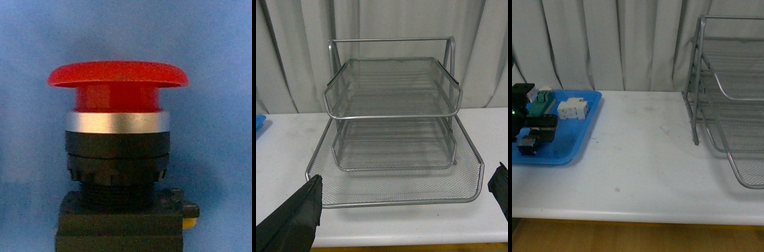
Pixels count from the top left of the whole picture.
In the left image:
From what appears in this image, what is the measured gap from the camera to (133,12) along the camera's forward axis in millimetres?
122

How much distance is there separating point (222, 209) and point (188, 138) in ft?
0.090

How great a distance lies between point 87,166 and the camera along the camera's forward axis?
95 millimetres

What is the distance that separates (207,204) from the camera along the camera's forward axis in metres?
0.122

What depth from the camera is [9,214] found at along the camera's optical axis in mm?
116

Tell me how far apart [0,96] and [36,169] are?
0.092 ft

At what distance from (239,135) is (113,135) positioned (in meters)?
0.053

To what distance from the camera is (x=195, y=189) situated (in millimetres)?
122

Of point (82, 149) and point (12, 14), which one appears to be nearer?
point (82, 149)

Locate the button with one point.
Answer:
(117,171)

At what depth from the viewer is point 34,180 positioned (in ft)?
0.385

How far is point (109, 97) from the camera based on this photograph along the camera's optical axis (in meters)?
0.095

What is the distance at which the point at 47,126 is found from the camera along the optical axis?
11.8 centimetres

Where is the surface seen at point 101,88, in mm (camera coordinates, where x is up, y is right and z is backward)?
(10, -7, -95)

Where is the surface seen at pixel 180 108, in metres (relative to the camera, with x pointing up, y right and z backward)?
(0.006, 0.019, -0.122)

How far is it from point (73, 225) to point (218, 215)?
5.7 cm

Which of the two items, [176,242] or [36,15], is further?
[36,15]

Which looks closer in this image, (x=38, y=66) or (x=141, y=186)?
(x=141, y=186)
